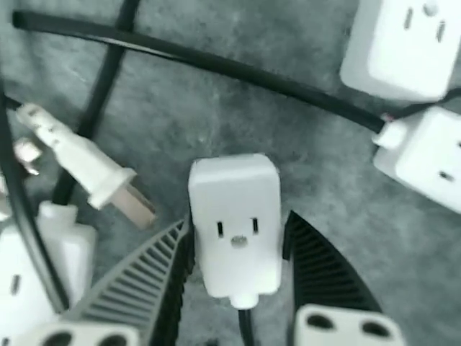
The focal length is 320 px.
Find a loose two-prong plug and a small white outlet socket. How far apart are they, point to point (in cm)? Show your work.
Loose two-prong plug: at (86, 162), depth ≈ 10.3 cm
Small white outlet socket: at (235, 217), depth ≈ 10.5 cm
Gap across the image ≈ 5.0 cm
Depth gap = 10.5 − 10.3 = 0.2 cm
Total distance = √(gap across the image² + depth gap²) = √(5.0² + 0.2²) = 5.0 cm
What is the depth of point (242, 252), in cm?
11.0
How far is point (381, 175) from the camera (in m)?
0.14
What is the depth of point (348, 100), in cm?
12.8
